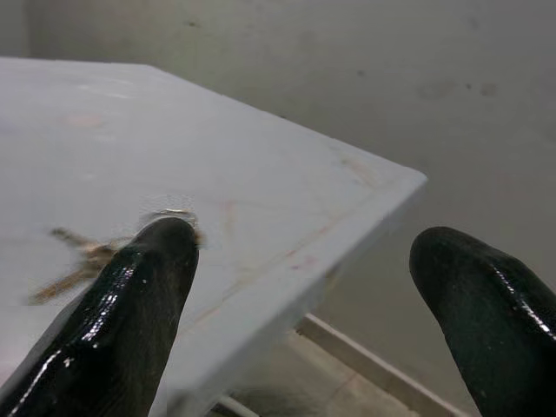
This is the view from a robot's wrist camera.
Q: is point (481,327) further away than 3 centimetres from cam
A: yes
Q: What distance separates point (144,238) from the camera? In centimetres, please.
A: 8.4 centimetres
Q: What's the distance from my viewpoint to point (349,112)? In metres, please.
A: 0.892 metres
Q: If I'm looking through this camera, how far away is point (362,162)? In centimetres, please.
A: 62.2 centimetres
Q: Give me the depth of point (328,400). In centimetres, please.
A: 98.6 centimetres
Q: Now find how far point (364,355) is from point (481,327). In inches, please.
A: 43.2 inches
